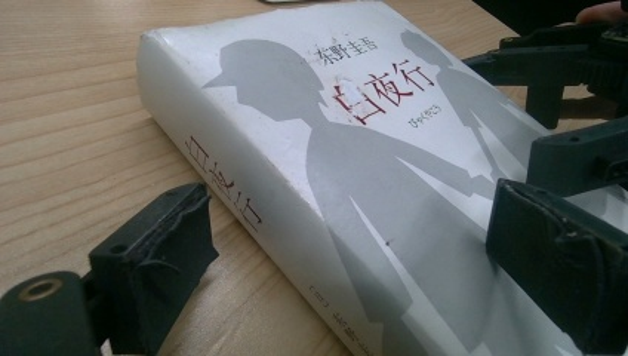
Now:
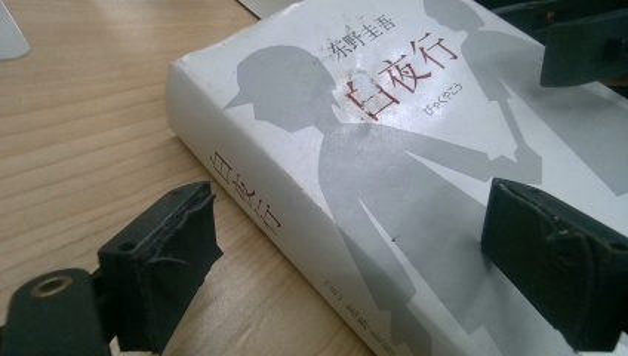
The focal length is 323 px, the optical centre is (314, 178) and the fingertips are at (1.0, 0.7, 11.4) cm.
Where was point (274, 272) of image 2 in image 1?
[254, 272]
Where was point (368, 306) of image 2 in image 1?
[357, 317]
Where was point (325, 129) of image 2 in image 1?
[313, 124]
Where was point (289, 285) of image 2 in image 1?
[270, 287]
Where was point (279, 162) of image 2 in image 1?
[262, 150]
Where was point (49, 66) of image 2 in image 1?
[8, 33]
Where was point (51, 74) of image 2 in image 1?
[9, 43]
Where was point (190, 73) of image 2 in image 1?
[165, 46]
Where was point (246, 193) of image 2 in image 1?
[224, 184]
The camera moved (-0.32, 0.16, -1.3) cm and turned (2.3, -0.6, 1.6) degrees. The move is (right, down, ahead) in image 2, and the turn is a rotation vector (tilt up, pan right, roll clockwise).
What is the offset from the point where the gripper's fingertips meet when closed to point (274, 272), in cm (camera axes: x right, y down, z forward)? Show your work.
Same point in image 1: (254, 272)
Lens distortion: small
Without the rotation = (254, 272) rotated by (-2.3, 0.6, -1.6) degrees = (260, 288)
Shift in y = 288 − 272 = 16 px
Pixels from centre = 288 − 178 = 110 px
Depth = (focal length × move down − pixels from centre × move ahead) / shift = (323 × 0.16 − 110 × (-1.3)) / 16 = (51.68 − (-143)) / 16 = 194.68 / 16 = 12.2 cm
Right of the camera = (x − centre x) × depth / focal length = (274 − 314) × 12.2 / 323 = -1.5 cm
Down from the camera = (y − centre y) × depth / focal length = (272 − 178) × 12.2 / 323 = 3.6 cm
From the fingertips = (right, down, depth) − fingertips = (-1.5, 3.6, 12.2) − (1.0, 0.7, 11.4) = (-2.5, 2.9, 0.8) cm
Would the fingertips close on that exact spot? no
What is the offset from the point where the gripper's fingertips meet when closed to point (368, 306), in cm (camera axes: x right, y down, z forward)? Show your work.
Same point in image 1: (357, 317)
Lens distortion: small
Without the rotation = (357, 317) rotated by (-2.3, 0.6, -1.6) degrees = (365, 332)
Shift in y = 332 − 306 = 26 px
Pixels from centre = 332 − 178 = 154 px
Depth = (focal length × move down − pixels from centre × move ahead) / shift = (323 × 0.16 − 154 × (-1.3)) / 26 = (51.68 − (-200.2)) / 26 = 251.88 / 26 = 9.7 cm
Right of the camera = (x − centre x) × depth / focal length = (368 − 314) × 9.7 / 323 = 1.6 cm
Down from the camera = (y − centre y) × depth / focal length = (306 − 178) × 9.7 / 323 = 3.8 cm
From the fingertips = (right, down, depth) − fingertips = (1.6, 3.8, 9.7) − (1.0, 0.7, 11.4) = (0.6, 3.1, -1.7) cm
Would the fingertips close on that exact spot? no
